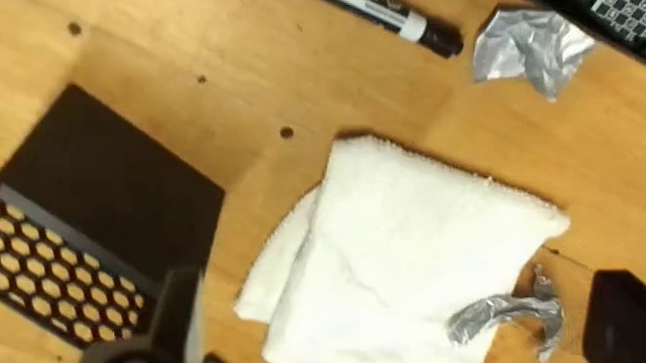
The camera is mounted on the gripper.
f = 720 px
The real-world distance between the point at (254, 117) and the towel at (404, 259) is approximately 15.4 cm.
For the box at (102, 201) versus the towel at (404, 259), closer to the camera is the box.
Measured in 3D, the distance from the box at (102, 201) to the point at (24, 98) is 13.4 cm.
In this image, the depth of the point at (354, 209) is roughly 51.7 cm.
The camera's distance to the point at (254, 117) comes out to 49.7 cm.
